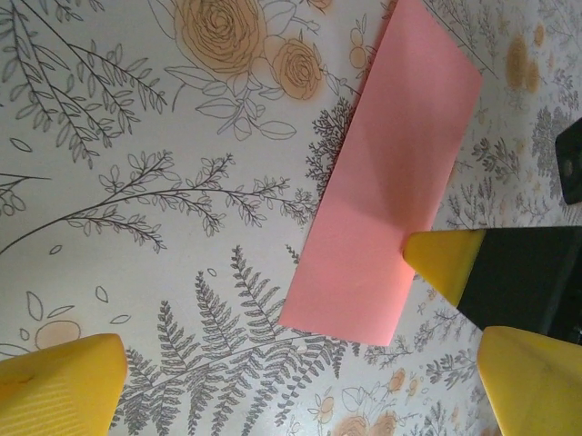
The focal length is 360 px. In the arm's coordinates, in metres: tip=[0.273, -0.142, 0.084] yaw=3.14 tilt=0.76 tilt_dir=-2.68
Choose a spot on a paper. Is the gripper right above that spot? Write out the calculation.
Paper: pixel (352, 279)
Where the gripper would land: (190, 285)
Offset right in the picture ≈ 0.098 m
Offset up in the picture ≈ -0.018 m
Picture right, in the arm's axes = (cos(yaw), sin(yaw)) = (cos(3.14), sin(3.14)) = (-1.000, 0.002)
Picture up, in the arm's axes = (-sin(yaw), cos(yaw)) = (-0.002, -1.000)
Move = offset right * picture right + offset up * picture up = 0.098 * (-1.000, 0.002) + (-0.018) * (-0.002, -1.000) = (-0.098, 0.018) m
Goal = tip + move = (0.273, -0.142) + (-0.098, 0.018) = (0.175, -0.124) m
Length of the move = sqrt((-0.098)^2 + 0.018^2) = 0.100 m
Lined up (within 0.02 m)? 0.100 >= 0.02, so no
